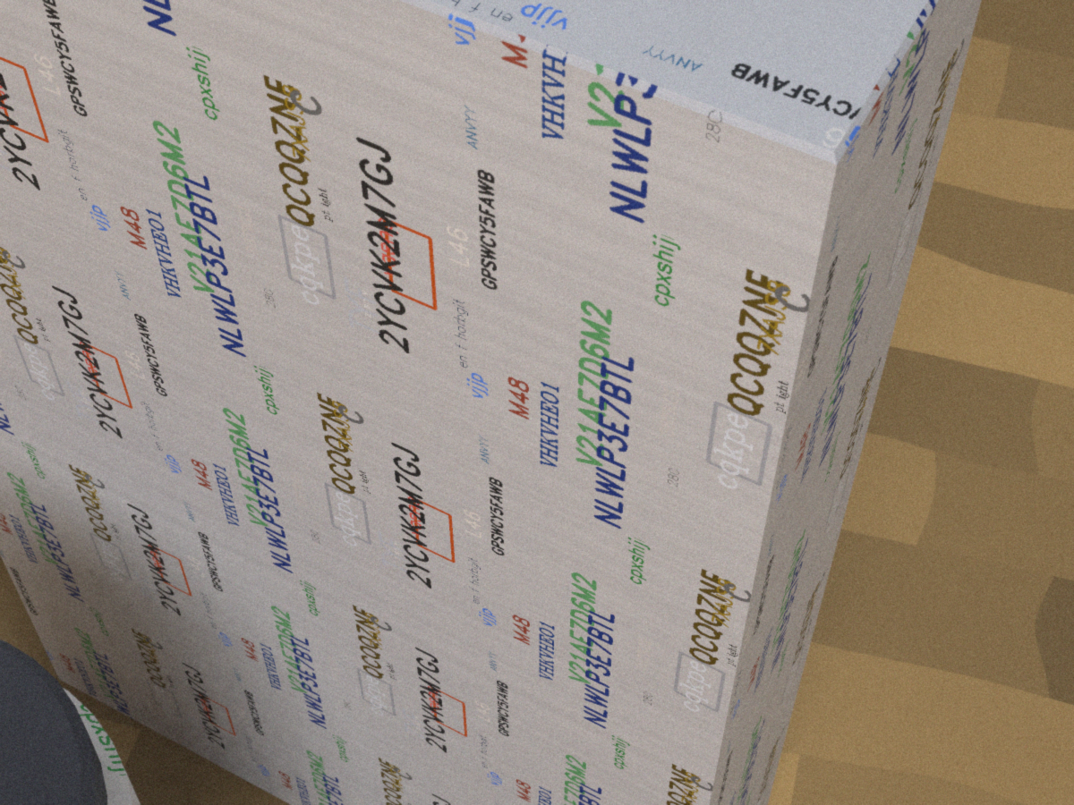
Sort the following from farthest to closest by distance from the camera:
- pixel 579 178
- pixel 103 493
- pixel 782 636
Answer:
pixel 103 493, pixel 782 636, pixel 579 178

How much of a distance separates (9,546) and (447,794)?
11.7 cm

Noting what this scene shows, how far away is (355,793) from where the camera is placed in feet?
1.335

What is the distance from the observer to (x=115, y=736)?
45.0 centimetres

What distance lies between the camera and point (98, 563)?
1.246 feet

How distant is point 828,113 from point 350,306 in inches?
3.49

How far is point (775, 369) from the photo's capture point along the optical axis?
21.1 cm

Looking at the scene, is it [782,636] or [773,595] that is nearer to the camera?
[773,595]

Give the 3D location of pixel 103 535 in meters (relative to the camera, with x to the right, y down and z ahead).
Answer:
(-0.091, 0.028, 0.366)

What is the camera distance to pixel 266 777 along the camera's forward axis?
1.418 ft

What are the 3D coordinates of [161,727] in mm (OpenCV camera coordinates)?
(-96, 83, 445)

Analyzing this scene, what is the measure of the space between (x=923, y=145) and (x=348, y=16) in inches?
3.09

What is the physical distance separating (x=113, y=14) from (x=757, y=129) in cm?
9.2

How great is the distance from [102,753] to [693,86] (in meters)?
0.191

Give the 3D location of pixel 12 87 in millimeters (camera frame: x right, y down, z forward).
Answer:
(-76, -46, 252)

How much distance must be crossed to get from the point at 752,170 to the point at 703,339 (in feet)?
0.103

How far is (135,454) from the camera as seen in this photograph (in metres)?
0.326

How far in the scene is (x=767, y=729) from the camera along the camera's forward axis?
35.4 cm

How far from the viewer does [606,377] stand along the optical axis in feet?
0.757

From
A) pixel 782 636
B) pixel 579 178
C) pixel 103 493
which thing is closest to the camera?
pixel 579 178

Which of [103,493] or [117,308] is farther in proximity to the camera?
[103,493]

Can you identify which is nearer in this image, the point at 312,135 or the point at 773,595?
the point at 312,135

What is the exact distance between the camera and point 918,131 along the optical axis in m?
0.221
